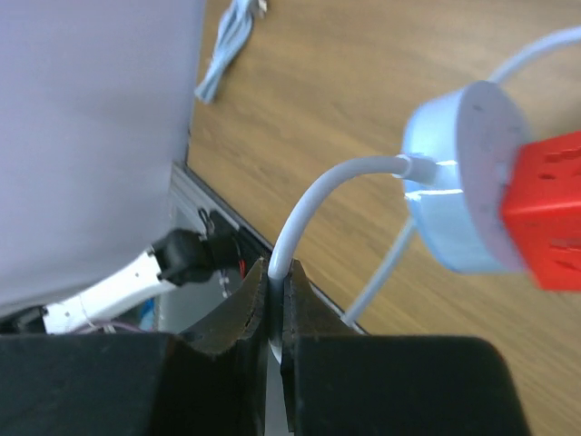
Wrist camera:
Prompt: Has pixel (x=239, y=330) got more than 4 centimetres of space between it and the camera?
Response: yes

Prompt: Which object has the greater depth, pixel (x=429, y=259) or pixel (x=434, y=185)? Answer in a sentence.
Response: In terms of distance to the camera, between pixel (x=429, y=259) and pixel (x=434, y=185) the larger belongs to pixel (x=429, y=259).

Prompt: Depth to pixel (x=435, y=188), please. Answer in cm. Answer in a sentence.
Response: The depth at pixel (x=435, y=188) is 16.5 centimetres.

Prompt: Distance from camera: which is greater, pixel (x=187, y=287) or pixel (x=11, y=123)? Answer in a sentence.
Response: Between pixel (x=187, y=287) and pixel (x=11, y=123), the one lying at greater depth is pixel (x=187, y=287).

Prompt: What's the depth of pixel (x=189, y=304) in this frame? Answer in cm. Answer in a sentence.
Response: Looking through the camera, pixel (x=189, y=304) is about 87.6 centimetres away.

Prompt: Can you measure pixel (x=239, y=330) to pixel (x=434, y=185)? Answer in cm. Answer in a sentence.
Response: The real-world distance between pixel (x=239, y=330) and pixel (x=434, y=185) is approximately 12.2 centimetres.

